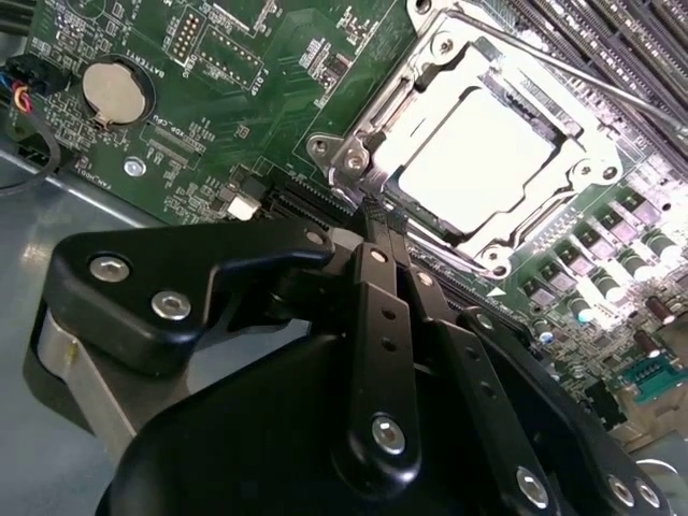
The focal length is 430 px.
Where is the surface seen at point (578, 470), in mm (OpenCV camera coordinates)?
(45, 41, 81)

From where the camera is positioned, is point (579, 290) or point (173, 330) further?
point (579, 290)

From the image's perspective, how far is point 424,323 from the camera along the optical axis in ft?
0.34

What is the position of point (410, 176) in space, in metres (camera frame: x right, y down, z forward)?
(0.024, -0.028, 0.152)

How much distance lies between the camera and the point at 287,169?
15.9 centimetres

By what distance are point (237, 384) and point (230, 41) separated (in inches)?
4.46

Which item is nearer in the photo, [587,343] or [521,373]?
[521,373]

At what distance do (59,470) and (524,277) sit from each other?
27.0cm

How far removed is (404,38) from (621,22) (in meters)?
0.07

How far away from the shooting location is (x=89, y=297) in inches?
2.63

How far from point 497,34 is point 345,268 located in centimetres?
7.9

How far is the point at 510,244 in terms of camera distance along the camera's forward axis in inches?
6.76

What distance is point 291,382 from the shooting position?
73 millimetres

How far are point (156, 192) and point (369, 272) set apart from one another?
0.10 metres

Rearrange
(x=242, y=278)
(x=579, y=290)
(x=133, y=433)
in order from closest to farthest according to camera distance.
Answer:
(x=133, y=433) → (x=242, y=278) → (x=579, y=290)

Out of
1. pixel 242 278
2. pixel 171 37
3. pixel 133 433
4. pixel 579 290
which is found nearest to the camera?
pixel 133 433

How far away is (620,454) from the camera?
0.285 feet

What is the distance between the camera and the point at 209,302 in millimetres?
78

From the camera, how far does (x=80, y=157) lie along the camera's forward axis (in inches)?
6.17

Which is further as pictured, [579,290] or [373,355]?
[579,290]

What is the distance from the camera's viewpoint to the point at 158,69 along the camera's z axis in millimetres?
140

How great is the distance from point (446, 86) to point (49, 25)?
12.7cm

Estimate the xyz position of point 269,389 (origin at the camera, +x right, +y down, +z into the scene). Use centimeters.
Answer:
(-1.2, 2.2, 7.0)
